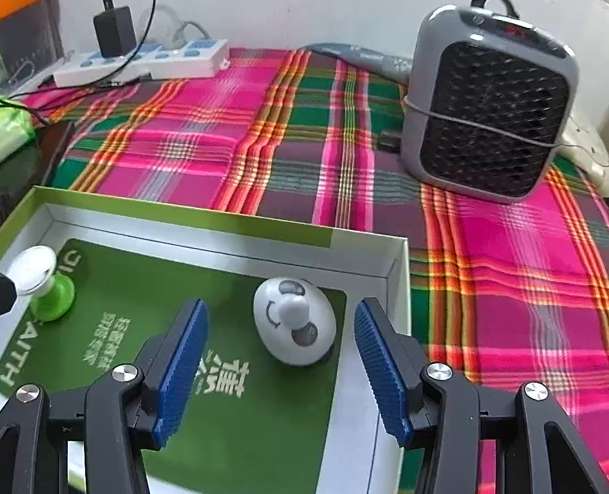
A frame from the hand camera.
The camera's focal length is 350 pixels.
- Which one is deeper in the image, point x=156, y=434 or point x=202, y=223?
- point x=202, y=223
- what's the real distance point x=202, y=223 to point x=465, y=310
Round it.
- 6 inches
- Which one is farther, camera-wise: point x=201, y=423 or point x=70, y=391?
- point x=201, y=423
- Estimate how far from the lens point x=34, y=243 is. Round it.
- 7 inches
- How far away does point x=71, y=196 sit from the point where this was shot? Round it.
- 7 inches
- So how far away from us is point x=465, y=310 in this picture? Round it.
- 7 inches
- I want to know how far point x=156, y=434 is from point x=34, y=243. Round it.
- 8 inches
